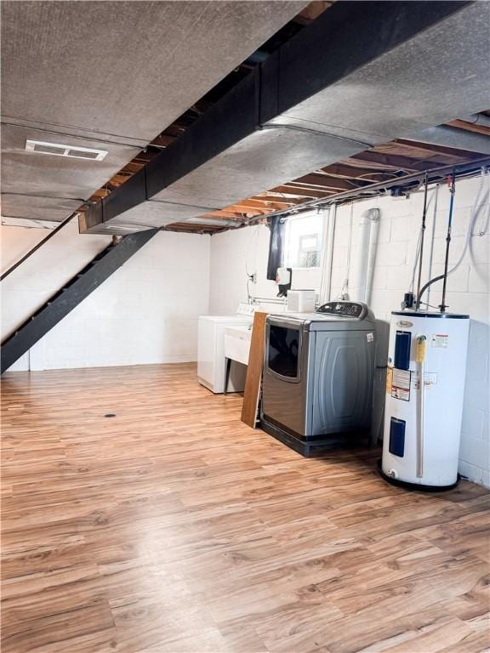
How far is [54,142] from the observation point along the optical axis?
85.3 inches

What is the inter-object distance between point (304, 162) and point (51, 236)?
16.3 feet

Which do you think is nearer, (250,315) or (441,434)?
(441,434)

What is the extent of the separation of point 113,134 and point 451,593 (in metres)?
2.63

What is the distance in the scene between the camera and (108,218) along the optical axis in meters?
4.22

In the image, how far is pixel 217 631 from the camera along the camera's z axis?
5.55ft

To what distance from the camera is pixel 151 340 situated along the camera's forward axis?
23.5 ft

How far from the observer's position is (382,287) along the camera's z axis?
3908 mm

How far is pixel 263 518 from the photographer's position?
255 centimetres

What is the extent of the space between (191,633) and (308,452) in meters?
2.01

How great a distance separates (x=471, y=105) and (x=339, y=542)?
83.3 inches

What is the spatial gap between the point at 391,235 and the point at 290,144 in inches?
82.1

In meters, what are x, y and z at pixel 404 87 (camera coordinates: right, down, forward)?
(0.52, -0.79, 1.43)

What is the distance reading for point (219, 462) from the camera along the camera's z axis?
10.9 feet

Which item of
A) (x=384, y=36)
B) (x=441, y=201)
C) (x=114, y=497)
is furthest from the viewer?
(x=441, y=201)

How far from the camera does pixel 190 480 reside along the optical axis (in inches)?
118

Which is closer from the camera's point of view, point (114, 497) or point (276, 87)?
point (276, 87)

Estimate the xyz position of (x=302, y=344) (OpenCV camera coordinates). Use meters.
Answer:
(0.47, 0.15, 3.55)

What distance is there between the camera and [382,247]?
3900mm

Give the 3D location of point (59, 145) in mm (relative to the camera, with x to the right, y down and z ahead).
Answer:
(-938, -917, 2209)

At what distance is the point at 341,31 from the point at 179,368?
19.3ft

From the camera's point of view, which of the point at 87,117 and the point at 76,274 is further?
the point at 76,274

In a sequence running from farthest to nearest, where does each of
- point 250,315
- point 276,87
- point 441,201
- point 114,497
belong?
point 250,315 → point 441,201 → point 114,497 → point 276,87
